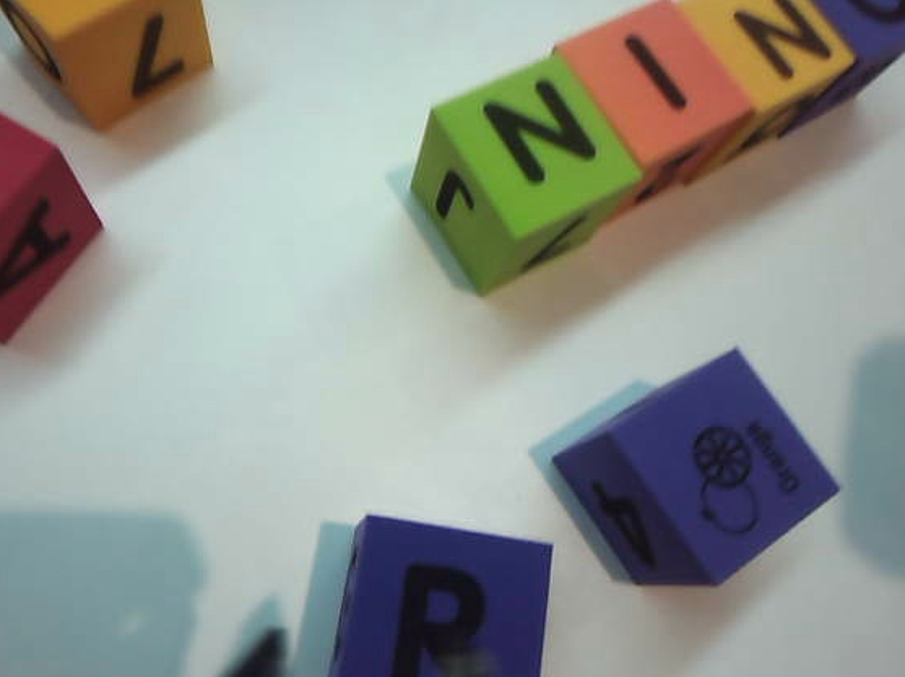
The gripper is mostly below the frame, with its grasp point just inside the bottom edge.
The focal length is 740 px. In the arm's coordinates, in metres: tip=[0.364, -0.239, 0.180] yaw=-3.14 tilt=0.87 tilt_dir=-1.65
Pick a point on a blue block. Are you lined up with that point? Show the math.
Blue block: at (426, 582)
Spot straight below the gripper: (357, 650)
Error right in the image ≈ 0.016 m
Error up in the image ≈ 0.017 m
Image right, in the arm's axes = (cos(yaw), sin(yaw)) = (cos(-3.14), sin(-3.14)) = (-1.000, -0.002)
Image up, in the arm's axes = (-sin(yaw), cos(yaw)) = (0.002, -1.000)
Move = error right × image right + error up × image up = 0.016 × (-1.000, -0.002) + 0.017 × (0.002, -1.000) = (-0.016, -0.017) m
Goal = tip + move = (0.364, -0.239) + (-0.016, -0.017) = (0.348, -0.256) m
Length of the move = √((-0.016)² + (-0.017)²) = 0.023 m
Lined up (within 0.02 m)? 0.023 ≥ 0.02, so no
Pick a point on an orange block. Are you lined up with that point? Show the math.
Orange block: at (663, 90)
Spot straight below the gripper: (357, 650)
Error right in the image ≈ 0.090 m
Error up in the image ≈ 0.177 m
Image right, in the arm's axes = (cos(yaw), sin(yaw)) = (cos(-3.14), sin(-3.14)) = (-1.000, -0.002)
Image up, in the arm's axes = (-sin(yaw), cos(yaw)) = (0.002, -1.000)
Move = error right × image right + error up × image up = 0.090 × (-1.000, -0.002) + 0.177 × (0.002, -1.000) = (-0.090, -0.177) m
Goal = tip + move = (0.364, -0.239) + (-0.090, -0.177) = (0.274, -0.416) m
Length of the move = √((-0.090)² + (-0.177)²) = 0.199 m
Lined up (within 0.02 m)? 0.199 ≥ 0.02, so no
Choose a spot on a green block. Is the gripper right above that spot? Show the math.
Green block: at (523, 166)
Spot straight below the gripper: (357, 650)
Error right in the image ≈ 0.042 m
Error up in the image ≈ 0.141 m
Image right, in the arm's axes = (cos(yaw), sin(yaw)) = (cos(-3.14), sin(-3.14)) = (-1.000, -0.002)
Image up, in the arm's axes = (-sin(yaw), cos(yaw)) = (0.002, -1.000)
Move = error right × image right + error up × image up = 0.042 × (-1.000, -0.002) + 0.141 × (0.002, -1.000) = (-0.042, -0.141) m
Goal = tip + move = (0.364, -0.239) + (-0.042, -0.141) = (0.322, -0.380) m
Length of the move = √((-0.042)² + (-0.141)²) = 0.147 m
Lined up (within 0.02 m)? 0.147 ≥ 0.02, so no
